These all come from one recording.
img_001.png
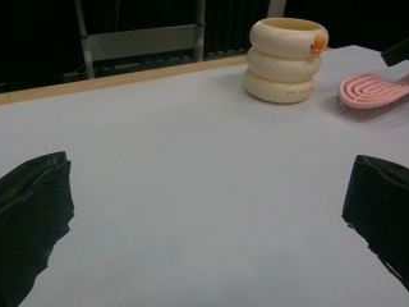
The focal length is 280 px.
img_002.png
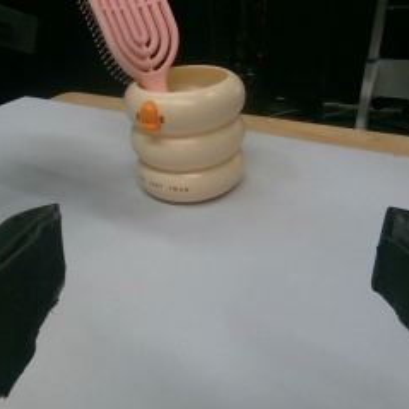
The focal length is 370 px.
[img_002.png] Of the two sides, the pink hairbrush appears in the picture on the left.
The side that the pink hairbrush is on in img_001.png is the right.
